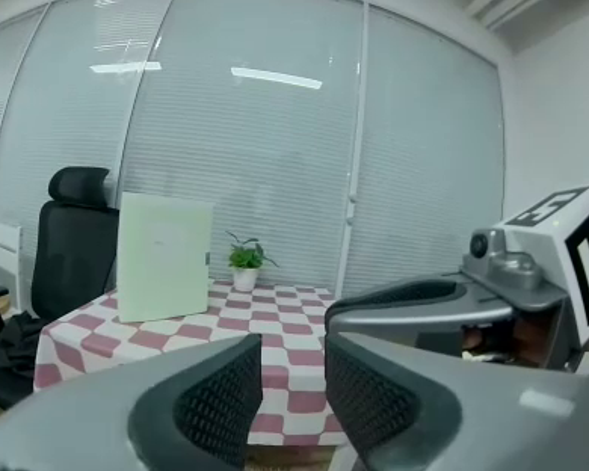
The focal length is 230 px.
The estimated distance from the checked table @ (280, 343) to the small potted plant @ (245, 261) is 0.402 m.
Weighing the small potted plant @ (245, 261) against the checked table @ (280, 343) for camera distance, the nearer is the checked table.
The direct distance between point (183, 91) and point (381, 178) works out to 1.049 m.
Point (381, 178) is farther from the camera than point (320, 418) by 0.623 m.
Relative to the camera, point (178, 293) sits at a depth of 0.572 m.
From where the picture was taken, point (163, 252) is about 0.533 m away.
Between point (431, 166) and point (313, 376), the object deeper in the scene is point (431, 166).
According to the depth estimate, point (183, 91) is 0.904 m from the camera.
